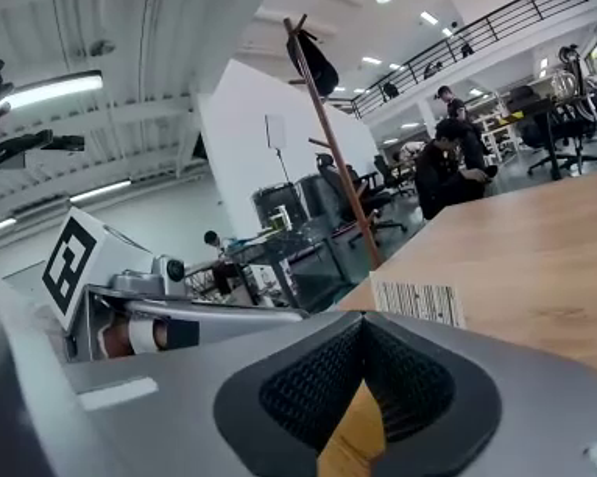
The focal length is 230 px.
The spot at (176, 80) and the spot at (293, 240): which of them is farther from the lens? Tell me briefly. The spot at (176, 80).
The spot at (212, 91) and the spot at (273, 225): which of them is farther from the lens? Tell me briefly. The spot at (212, 91).
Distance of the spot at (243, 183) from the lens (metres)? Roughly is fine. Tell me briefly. Roughly 3.0 m from the viewpoint.
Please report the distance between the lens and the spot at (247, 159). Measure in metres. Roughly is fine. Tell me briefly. About 3.0 m.
